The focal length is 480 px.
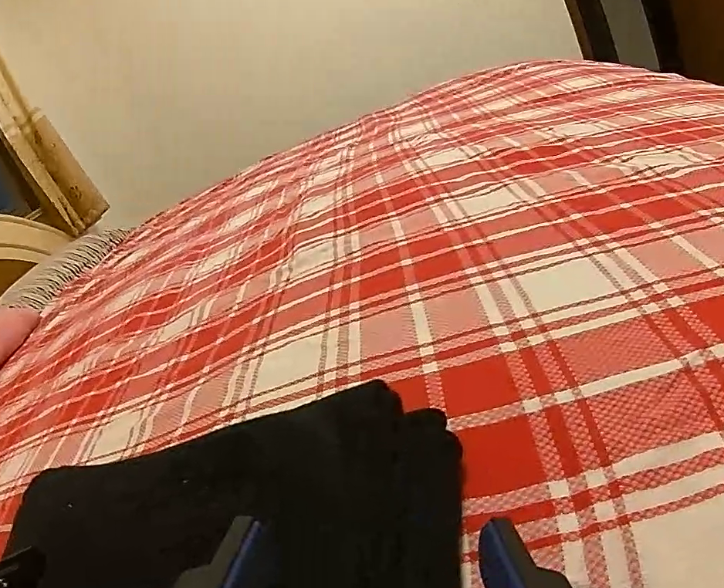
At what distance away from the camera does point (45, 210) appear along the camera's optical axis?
5.468 feet

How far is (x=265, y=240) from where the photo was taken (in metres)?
0.591

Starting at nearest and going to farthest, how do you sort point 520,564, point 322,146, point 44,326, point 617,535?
point 520,564, point 617,535, point 44,326, point 322,146

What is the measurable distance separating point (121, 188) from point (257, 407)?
1963 mm

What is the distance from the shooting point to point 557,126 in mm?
550

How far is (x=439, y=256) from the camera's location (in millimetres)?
338

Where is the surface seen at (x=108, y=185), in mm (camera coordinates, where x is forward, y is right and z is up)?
(1852, -1093, 531)

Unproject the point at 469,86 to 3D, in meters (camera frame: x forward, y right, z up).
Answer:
(1.162, 0.275, 0.564)

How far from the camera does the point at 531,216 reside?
0.344 metres

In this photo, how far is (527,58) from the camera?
6.760 feet

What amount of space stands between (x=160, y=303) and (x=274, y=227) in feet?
0.588

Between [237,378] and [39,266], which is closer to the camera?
[237,378]

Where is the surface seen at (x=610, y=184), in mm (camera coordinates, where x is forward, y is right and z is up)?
(350, 201, 101)

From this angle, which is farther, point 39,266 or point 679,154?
point 39,266

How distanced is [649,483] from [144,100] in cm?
213.9

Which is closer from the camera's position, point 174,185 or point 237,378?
point 237,378

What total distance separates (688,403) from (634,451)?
0.032 meters

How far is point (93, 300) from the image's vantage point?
84.8cm

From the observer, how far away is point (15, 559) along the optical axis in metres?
0.171

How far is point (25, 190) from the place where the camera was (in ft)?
5.371

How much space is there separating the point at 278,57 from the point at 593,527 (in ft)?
6.880

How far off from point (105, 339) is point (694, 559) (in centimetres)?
63.8

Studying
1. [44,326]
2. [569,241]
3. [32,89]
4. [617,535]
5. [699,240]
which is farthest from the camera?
[32,89]
